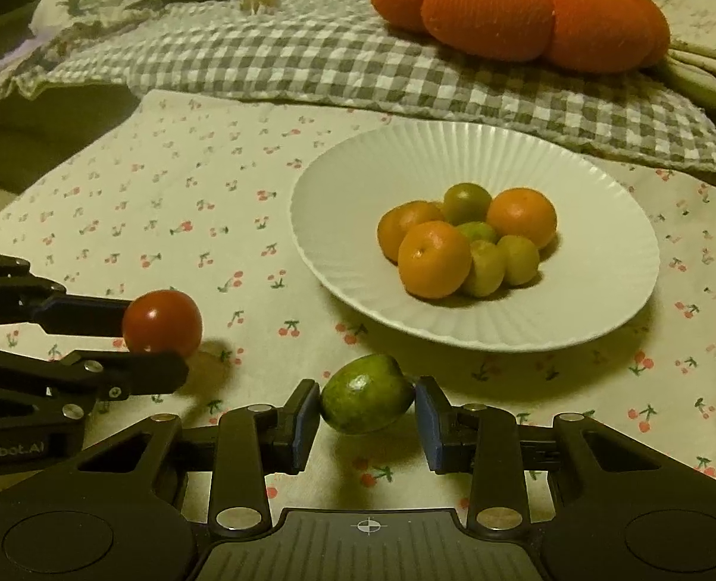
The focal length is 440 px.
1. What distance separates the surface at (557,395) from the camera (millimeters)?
About 189 mm from the camera.
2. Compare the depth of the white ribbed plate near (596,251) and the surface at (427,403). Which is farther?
The white ribbed plate near (596,251).
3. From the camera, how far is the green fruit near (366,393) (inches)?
It's about 5.2 in away.
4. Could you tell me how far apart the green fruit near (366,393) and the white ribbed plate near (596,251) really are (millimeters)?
Approximately 175 mm.
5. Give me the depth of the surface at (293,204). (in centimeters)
Roughly 23.3 cm.
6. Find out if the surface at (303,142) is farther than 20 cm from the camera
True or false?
true
